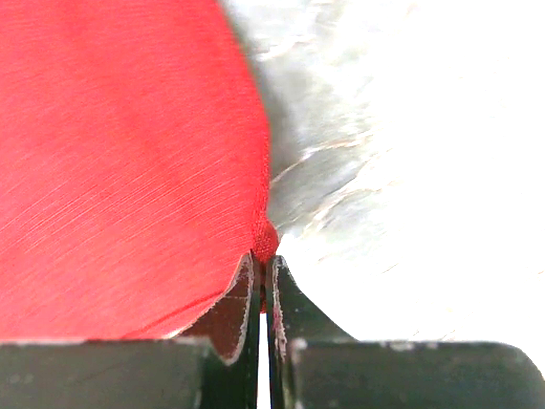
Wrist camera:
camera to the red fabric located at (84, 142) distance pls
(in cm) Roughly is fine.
16 cm

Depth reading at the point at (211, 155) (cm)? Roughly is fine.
16 cm

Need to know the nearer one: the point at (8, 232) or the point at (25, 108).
the point at (25, 108)

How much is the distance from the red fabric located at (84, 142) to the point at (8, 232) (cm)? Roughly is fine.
7 cm

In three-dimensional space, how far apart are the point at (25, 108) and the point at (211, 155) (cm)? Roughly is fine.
8 cm

